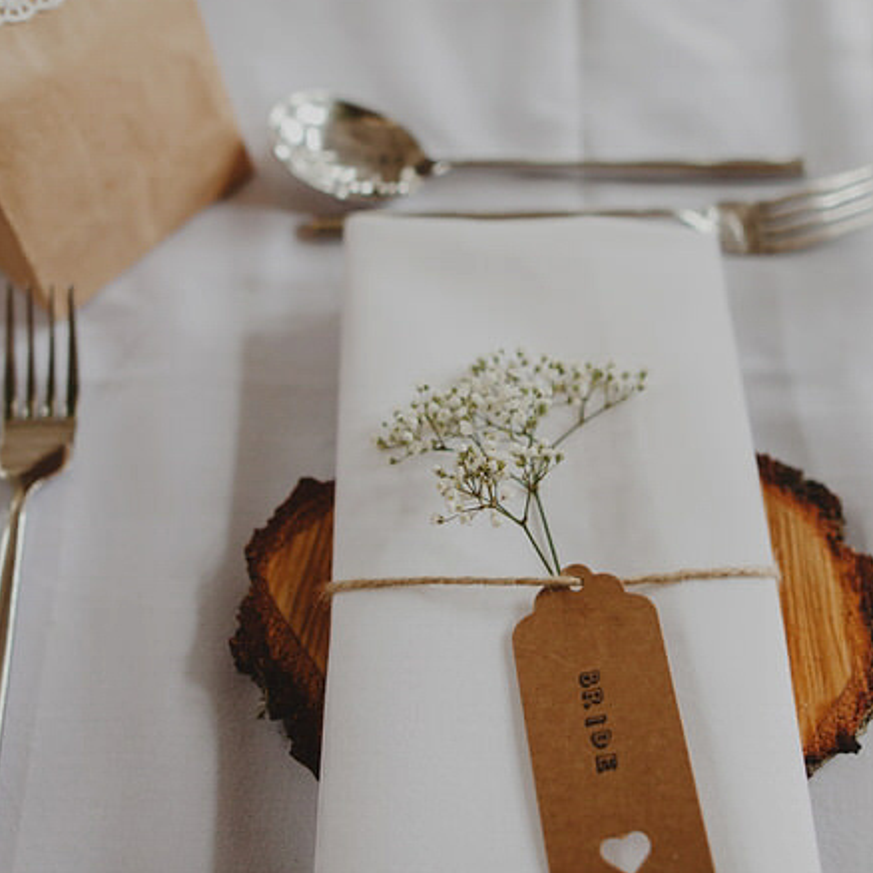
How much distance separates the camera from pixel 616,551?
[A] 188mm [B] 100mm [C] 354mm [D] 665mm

C

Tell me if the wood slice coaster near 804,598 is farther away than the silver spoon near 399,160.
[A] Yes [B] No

B

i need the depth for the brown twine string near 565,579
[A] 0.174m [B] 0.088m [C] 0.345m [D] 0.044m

C

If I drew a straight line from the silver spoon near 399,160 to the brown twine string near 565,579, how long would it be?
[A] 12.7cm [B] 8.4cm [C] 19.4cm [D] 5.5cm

C

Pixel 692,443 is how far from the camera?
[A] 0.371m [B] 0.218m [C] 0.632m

A

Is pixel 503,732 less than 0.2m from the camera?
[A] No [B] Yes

A

